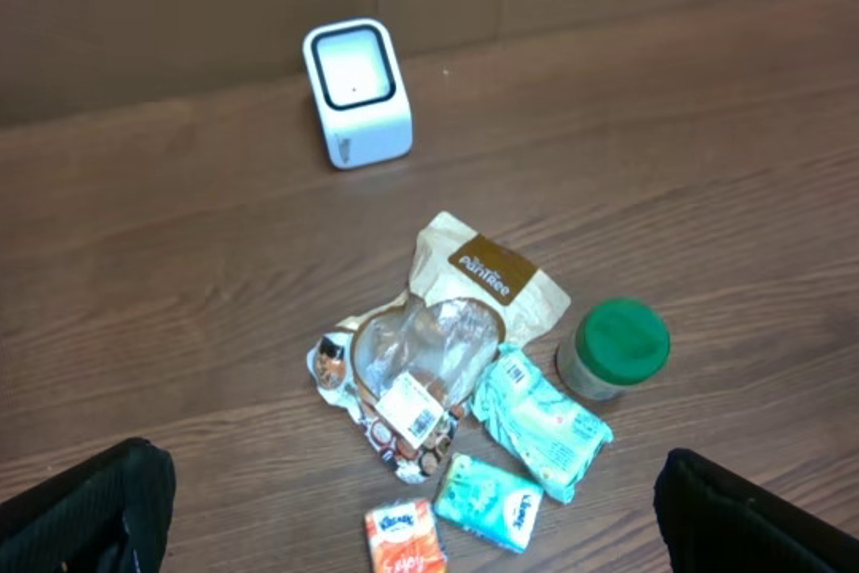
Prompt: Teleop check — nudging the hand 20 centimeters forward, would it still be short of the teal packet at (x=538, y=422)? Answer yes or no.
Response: yes

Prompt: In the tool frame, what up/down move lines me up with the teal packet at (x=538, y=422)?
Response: down by 21.6 centimeters

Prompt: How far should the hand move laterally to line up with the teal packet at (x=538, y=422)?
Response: right by 10.6 centimeters

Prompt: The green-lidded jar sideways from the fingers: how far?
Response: right by 15.6 centimeters

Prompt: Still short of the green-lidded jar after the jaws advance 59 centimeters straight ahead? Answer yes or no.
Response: no

